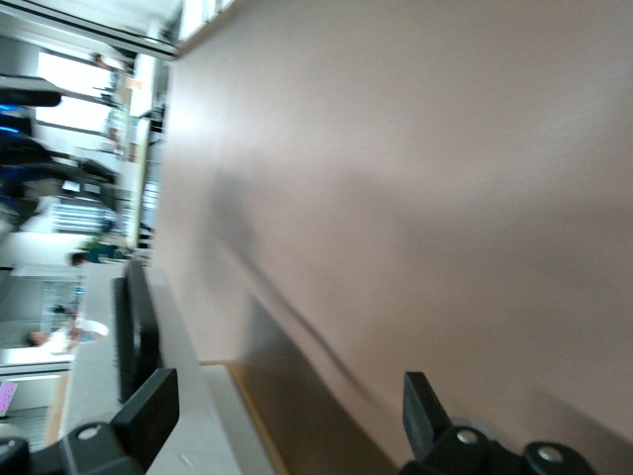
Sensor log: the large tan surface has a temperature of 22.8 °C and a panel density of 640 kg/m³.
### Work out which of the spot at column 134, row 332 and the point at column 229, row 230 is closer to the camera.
the spot at column 134, row 332

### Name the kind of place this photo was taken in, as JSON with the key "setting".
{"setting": "office or lab workspace"}

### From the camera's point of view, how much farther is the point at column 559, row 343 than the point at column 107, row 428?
around 5.3 cm

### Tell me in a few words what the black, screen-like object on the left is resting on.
a pale grey desk-like surface

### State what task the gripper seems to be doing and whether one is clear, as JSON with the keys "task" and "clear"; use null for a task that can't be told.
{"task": null, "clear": false}

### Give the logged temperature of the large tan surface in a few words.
22.8 °C

